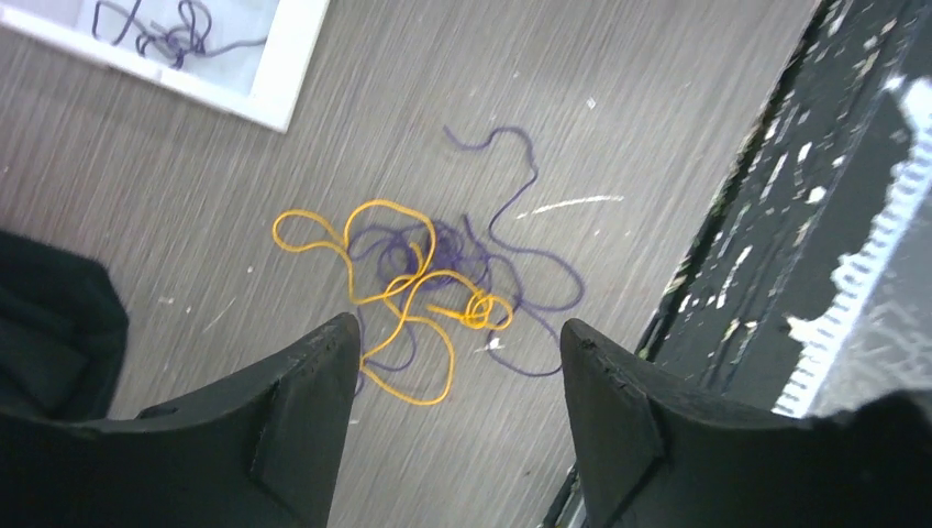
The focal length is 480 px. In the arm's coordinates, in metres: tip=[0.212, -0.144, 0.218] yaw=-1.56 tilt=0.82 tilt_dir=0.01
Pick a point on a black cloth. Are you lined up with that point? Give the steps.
Black cloth: at (63, 314)
Going straight down, the gripper lands at: (461, 275)
Error right in the picture ≈ -0.277 m
Error up in the picture ≈ -0.024 m
Picture right, in the arm's axes = (cos(yaw), sin(yaw)) = (cos(-1.56), sin(-1.56)) = (0.011, -1.000)
Picture up, in the arm's axes = (-sin(yaw), cos(yaw)) = (1.000, 0.011)
Move = error right * picture right + error up * picture up = -0.277 * (0.011, -1.000) + (-0.024) * (1.000, 0.011) = (-0.027, 0.277) m
New position = tip + move = (0.212, -0.144) + (-0.027, 0.277) = (0.185, 0.133) m
Length of the move = sqrt((-0.027)^2 + 0.277^2) = 0.278 m
Lined up (within 0.02 m)? 0.278 >= 0.02, so no
